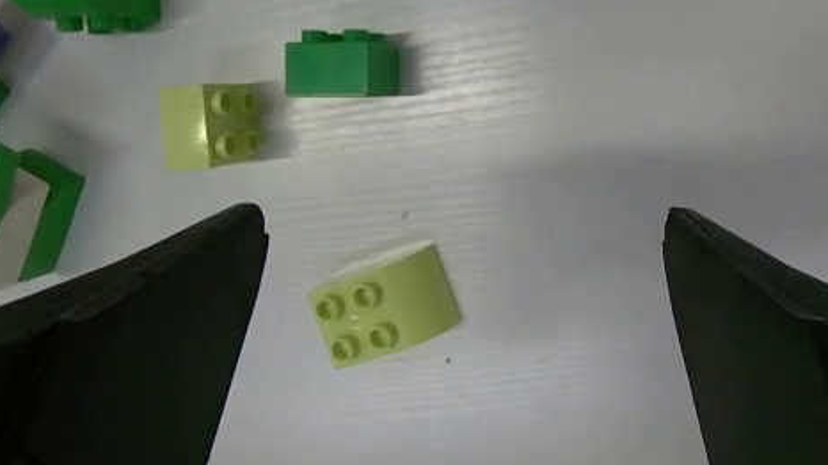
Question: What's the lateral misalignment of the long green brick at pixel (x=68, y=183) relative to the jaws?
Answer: 0.173 meters left.

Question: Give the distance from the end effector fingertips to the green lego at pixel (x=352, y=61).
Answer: 0.108 meters.

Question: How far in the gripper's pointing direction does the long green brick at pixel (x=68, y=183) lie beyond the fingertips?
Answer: 0.091 meters.

